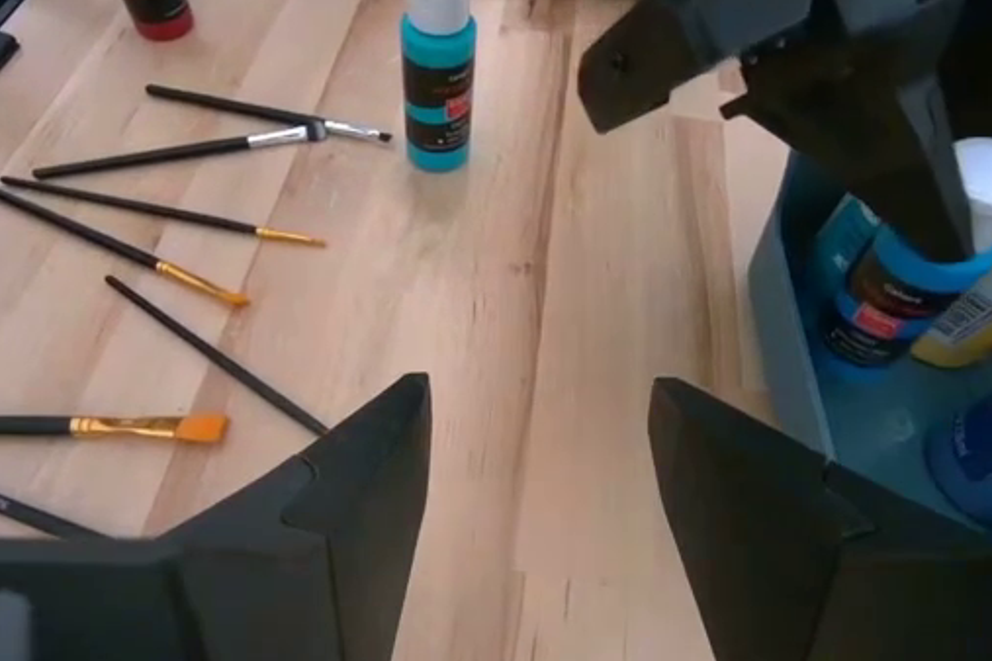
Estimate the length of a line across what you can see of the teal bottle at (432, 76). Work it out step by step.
Actual span ≈ 3.2 cm
Edge pixels: (402, 76), (472, 76)
Apparent span = 472 − 402 = 70 px
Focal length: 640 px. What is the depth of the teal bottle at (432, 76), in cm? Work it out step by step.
Depth = focal length × actual span / apparent span = 640 × 3.2 / 70 = 29.3 cm
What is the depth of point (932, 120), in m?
0.161
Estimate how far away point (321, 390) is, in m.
0.267
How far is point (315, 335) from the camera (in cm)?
28.0
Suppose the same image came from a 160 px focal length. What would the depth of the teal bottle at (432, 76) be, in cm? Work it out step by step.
Depth = focal length × actual span / apparent span = 160 × 3.2 / 70 = 7.3 cm
